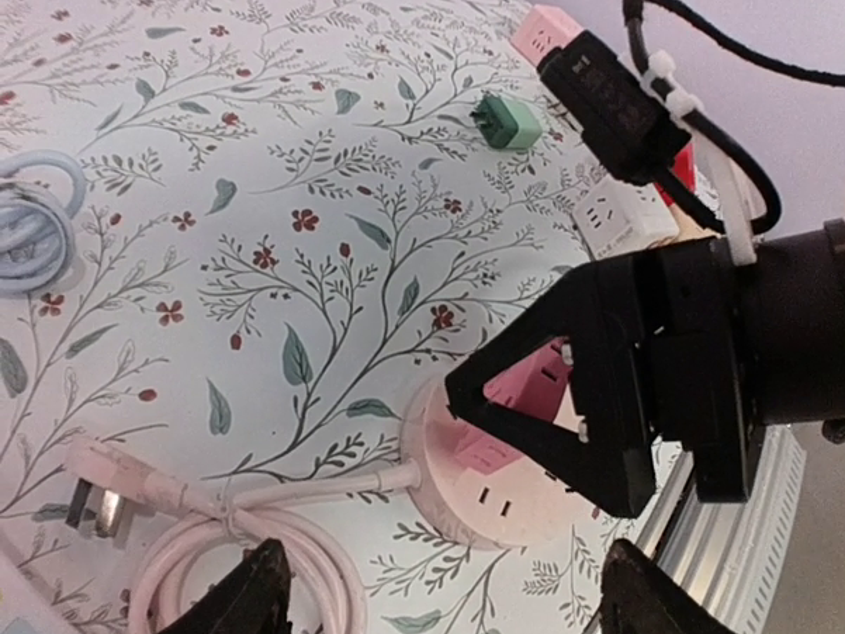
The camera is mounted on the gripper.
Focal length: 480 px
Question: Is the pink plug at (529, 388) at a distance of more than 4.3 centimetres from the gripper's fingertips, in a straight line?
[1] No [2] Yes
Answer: 2

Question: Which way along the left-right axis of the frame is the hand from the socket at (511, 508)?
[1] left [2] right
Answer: 1

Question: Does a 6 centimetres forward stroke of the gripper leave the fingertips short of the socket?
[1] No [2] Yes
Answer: 2

